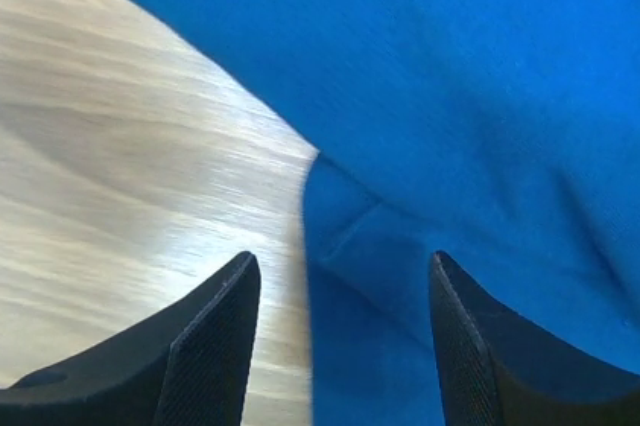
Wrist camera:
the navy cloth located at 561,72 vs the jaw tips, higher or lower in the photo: Higher.
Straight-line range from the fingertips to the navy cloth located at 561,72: 2.7 in.
